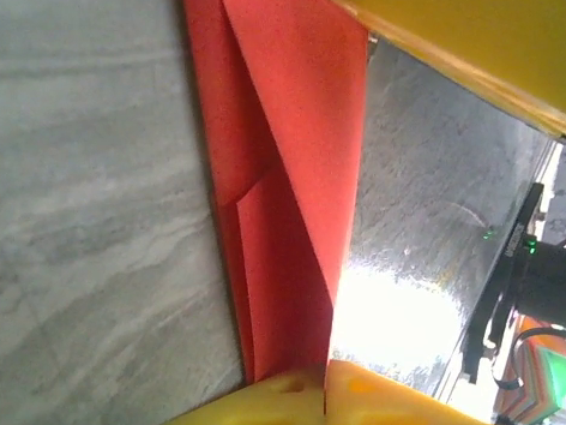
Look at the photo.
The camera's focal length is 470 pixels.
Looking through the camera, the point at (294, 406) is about 7.2 cm away.
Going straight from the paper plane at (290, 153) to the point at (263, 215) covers 1.0 cm.
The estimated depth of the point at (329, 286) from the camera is 8.3 cm.
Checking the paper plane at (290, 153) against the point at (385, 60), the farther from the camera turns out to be the point at (385, 60).
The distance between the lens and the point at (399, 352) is 16.8 cm.
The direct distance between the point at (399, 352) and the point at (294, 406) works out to 10.7 cm.
